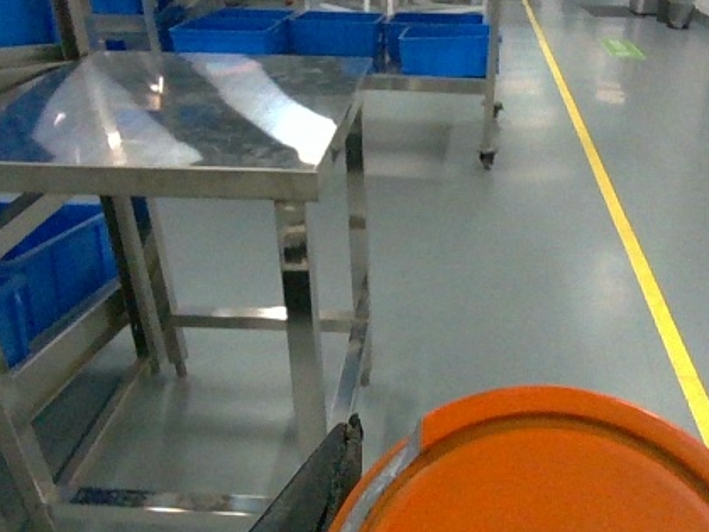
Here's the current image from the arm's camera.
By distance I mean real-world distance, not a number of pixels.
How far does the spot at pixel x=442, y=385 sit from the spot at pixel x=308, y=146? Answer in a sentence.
The vector from the spot at pixel x=308, y=146 to the spot at pixel x=442, y=385 has a length of 96.4 cm.

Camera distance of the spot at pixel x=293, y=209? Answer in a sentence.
The z-distance from the camera to the spot at pixel x=293, y=209 is 84.6 cm.

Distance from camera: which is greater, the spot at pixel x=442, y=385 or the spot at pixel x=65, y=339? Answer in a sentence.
In this photo, of the spot at pixel x=442, y=385 and the spot at pixel x=65, y=339, the more distant one is the spot at pixel x=442, y=385.

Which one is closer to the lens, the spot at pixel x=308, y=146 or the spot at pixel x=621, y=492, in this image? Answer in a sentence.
Between the spot at pixel x=308, y=146 and the spot at pixel x=621, y=492, the one more in the foreground is the spot at pixel x=621, y=492.

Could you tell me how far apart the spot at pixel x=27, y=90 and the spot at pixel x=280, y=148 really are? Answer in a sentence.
From the spot at pixel x=27, y=90 to the spot at pixel x=280, y=148 it is 50.7 cm.

